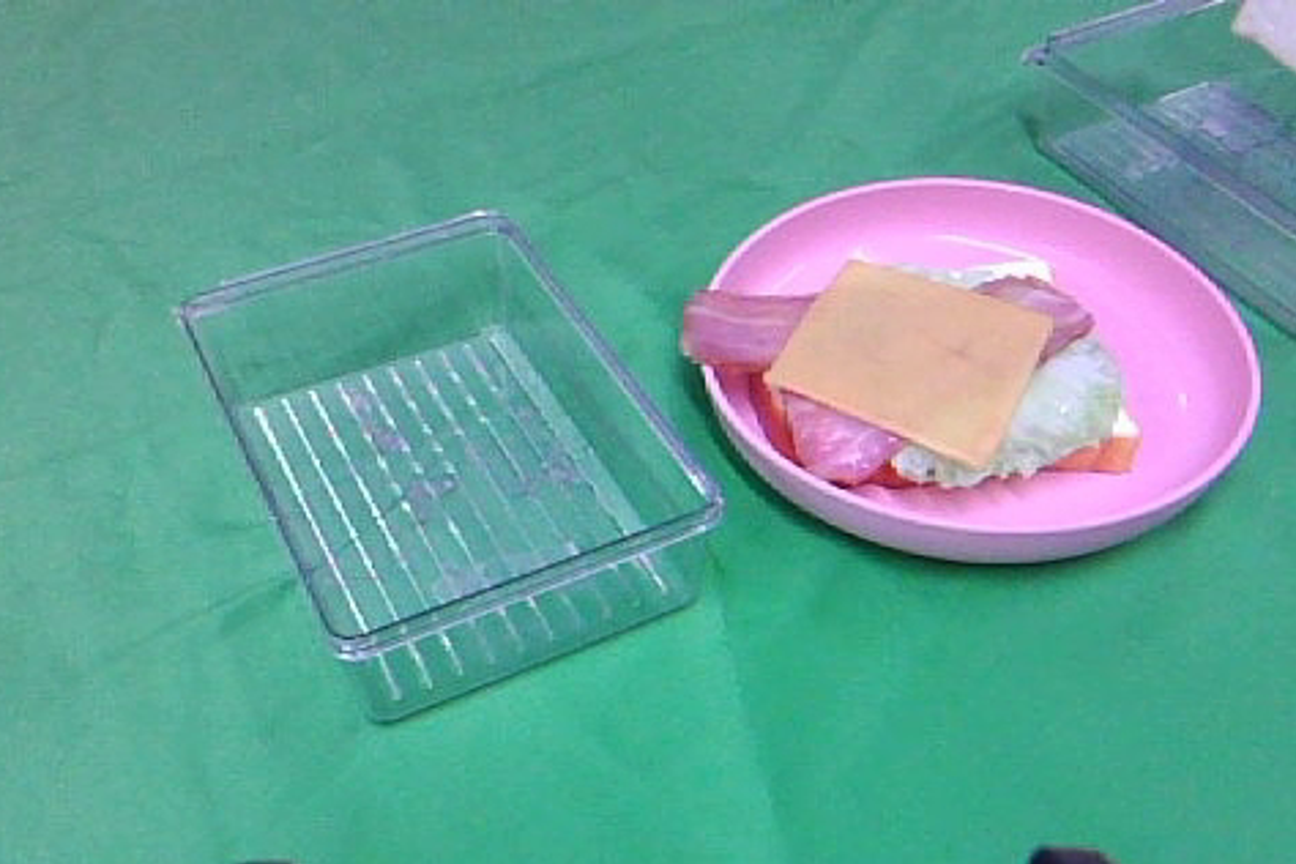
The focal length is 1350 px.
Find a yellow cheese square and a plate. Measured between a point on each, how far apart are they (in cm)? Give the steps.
Yellow cheese square: pixel (895, 348), depth ≈ 49.5 cm
Plate: pixel (1182, 343), depth ≈ 53.8 cm
Gap across the image ≈ 12.1 cm
Depth gap = 53.8 - 49.5 = 4.3 cm
Total distance = sqrt(gap across the image^2 + depth gap^2) = sqrt(12.1^2 + 4.3^2) = 12.8 cm
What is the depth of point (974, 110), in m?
0.681
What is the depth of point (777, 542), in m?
0.487
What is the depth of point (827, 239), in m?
0.575
